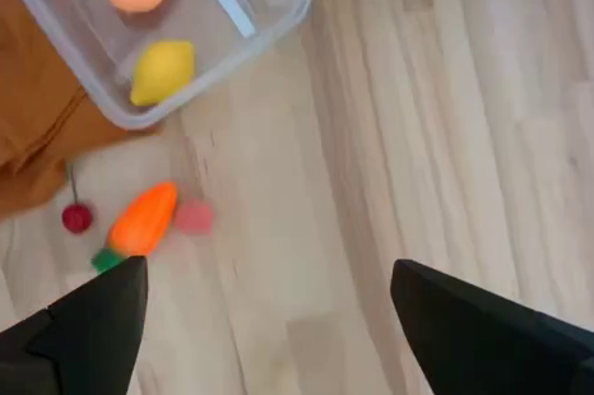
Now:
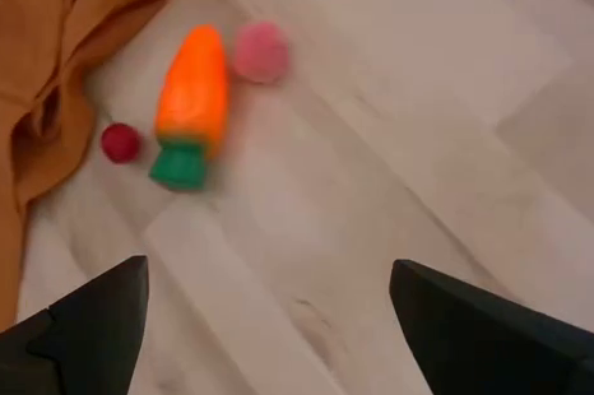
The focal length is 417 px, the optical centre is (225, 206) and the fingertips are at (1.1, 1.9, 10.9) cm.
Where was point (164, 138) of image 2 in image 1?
[112, 247]
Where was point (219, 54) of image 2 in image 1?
[172, 204]
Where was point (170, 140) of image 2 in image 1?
[116, 250]
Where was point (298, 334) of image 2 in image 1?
[139, 386]
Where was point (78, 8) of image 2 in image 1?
[85, 105]
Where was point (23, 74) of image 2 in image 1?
[21, 121]
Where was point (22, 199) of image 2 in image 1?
out of view
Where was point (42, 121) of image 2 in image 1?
[21, 166]
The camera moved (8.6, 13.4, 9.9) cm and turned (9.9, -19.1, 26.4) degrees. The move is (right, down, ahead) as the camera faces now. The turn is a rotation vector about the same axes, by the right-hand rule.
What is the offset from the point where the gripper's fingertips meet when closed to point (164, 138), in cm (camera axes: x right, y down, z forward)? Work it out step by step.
Match in image 1: (112, 247)
Lens distortion: small
With the camera's turn undone = (112, 247) rotated by (-9.9, 19.1, -26.4) degrees = (295, 333)
Shift in y = 333 - 138 = 195 px
Pixels from centre = 333 - 206 = 127 px
Depth = (focal length * move down - pixels from centre * move ahead) / shift = (417 * 13.4 - 127 * 9.9) / 195 = (5587.8 - 1257.3) / 195 = 4330.5 / 195 = 22.2 cm
Right of the camera = (x - centre x) * depth / focal length = (164 - 225) * 22.2 / 417 = -3.2 cm
Down from the camera = (y - centre y) * depth / focal length = (138 - 206) * 22.2 / 417 = -3.6 cm
From the fingertips = (right, down, depth) - fingertips = (-3.2, -3.6, 22.2) - (1.1, 1.9, 10.9) = (-4.3, -5.5, 11.3) cm
Is that point where the fingertips would close? no
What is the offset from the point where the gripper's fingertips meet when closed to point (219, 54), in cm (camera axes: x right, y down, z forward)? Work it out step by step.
Match in image 1: (172, 204)
Lens distortion: small
With the camera's turn undone = (172, 204) rotated by (-9.9, 19.1, -26.4) degrees = (330, 268)
Shift in y = 268 - 54 = 214 px
Pixels from centre = 268 - 206 = 62 px
Depth = (focal length * move down - pixels from centre * move ahead) / shift = (417 * 13.4 - 62 * 9.9) / 214 = (5587.8 - 613.8) / 214 = 4974 / 214 = 23.2 cm
Right of the camera = (x - centre x) * depth / focal length = (219 - 225) * 23.2 / 417 = -0.3 cm
Down from the camera = (y - centre y) * depth / focal length = (54 - 206) * 23.2 / 417 = -8.5 cm
From the fingertips = (right, down, depth) - fingertips = (-0.3, -8.5, 23.2) - (1.1, 1.9, 10.9) = (-1.4, -10.4, 12.3) cm
Is that point where the fingertips would close? no
